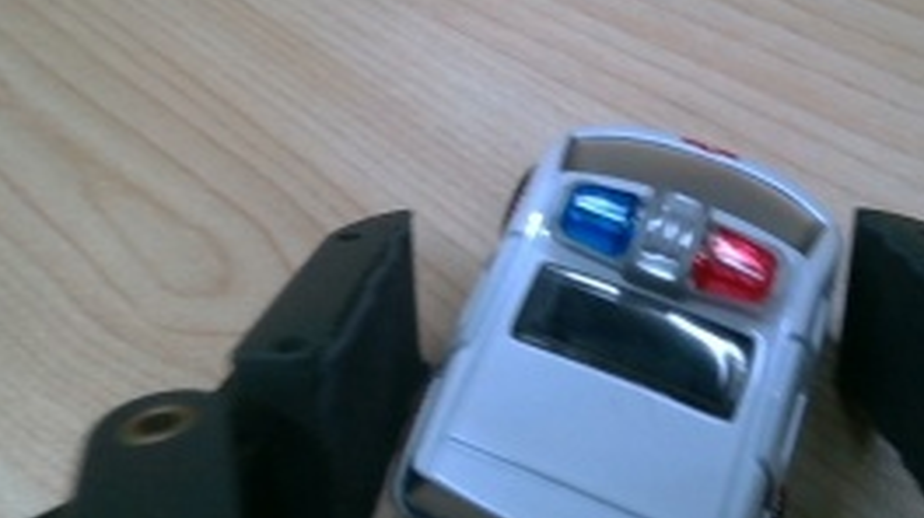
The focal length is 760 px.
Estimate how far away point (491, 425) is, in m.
0.071
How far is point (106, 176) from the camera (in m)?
0.119
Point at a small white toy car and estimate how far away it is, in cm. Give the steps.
Position in the image: (600, 449)
Edges: (460, 325), (795, 436)
Span in pixels = √((795 - 460)² + (436 - 325)²) = 353 px
Actual span ≈ 3.5 cm
Distance from the camera = focal length · actual span / span in pixels = 760 · 3.5 / 353 = 7.5 cm
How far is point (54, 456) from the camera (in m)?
0.101
